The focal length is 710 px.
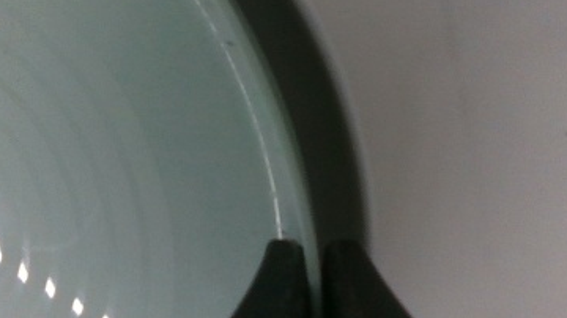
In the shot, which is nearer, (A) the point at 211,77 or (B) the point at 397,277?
(A) the point at 211,77

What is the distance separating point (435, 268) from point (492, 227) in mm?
15

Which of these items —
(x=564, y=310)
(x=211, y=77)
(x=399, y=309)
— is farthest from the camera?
(x=564, y=310)

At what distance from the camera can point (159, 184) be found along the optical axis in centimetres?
13.5

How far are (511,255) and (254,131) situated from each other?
2.53 inches

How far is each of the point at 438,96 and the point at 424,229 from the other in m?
0.029

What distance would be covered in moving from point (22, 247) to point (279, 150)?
0.193 ft

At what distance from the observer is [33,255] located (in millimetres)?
147

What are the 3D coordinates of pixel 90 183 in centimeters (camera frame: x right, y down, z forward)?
(-3.8, 0.5, 13.9)

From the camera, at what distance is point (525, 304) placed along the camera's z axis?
155 mm

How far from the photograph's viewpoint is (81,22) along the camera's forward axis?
0.132 metres

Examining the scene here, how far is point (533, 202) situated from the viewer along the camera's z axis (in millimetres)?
150

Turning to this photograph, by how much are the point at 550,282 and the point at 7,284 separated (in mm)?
114

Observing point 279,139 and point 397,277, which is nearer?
point 279,139

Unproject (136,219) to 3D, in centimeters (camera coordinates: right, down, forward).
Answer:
(-2.9, 1.2, 13.8)

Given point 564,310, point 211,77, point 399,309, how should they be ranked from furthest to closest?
point 564,310 > point 211,77 > point 399,309

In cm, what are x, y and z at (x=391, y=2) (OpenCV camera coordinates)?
(2.2, -3.2, 14.5)

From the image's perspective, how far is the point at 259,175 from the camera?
0.129 m

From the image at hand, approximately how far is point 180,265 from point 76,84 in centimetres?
4.0

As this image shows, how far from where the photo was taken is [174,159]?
0.435 ft

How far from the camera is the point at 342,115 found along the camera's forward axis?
0.501 feet

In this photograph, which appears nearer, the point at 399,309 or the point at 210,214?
the point at 399,309

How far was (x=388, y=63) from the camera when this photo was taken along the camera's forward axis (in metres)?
0.148
